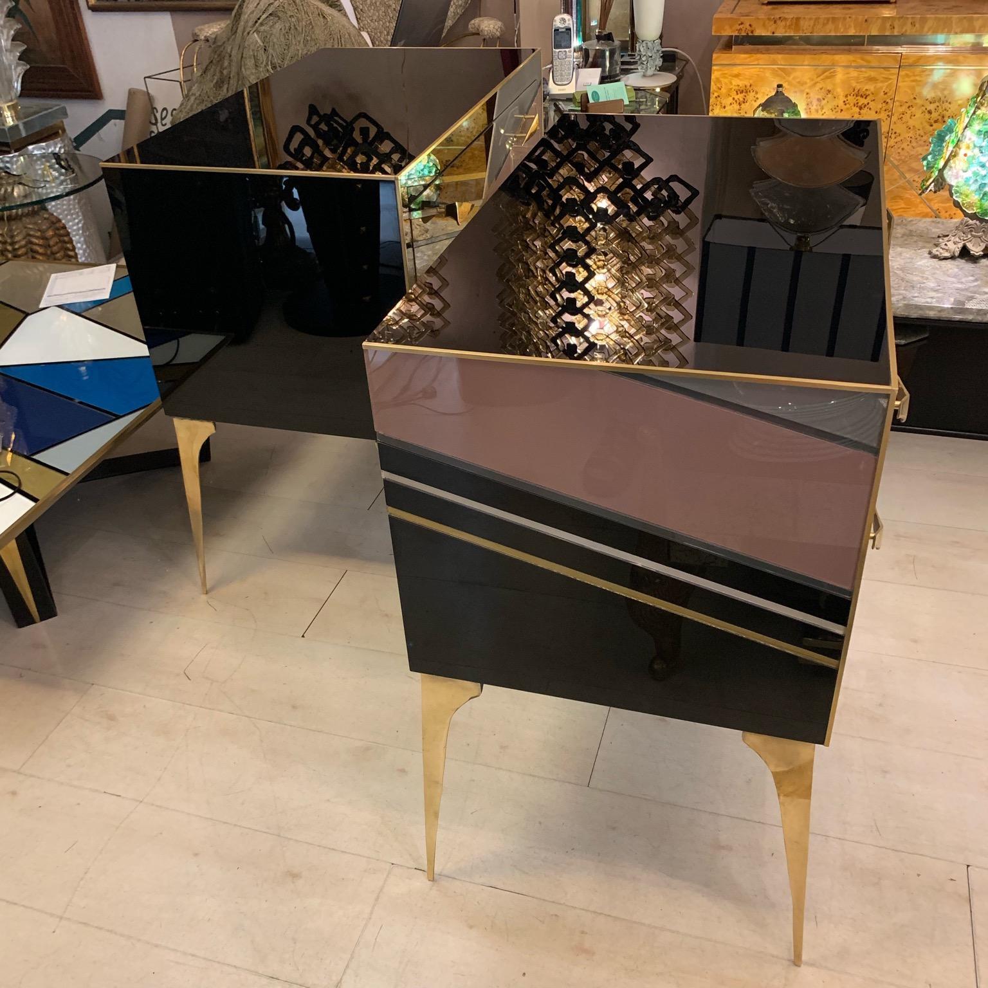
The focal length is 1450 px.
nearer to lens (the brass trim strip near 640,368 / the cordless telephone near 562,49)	The brass trim strip
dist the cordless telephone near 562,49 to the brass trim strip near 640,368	1.74 m
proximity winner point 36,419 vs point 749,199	Point 749,199
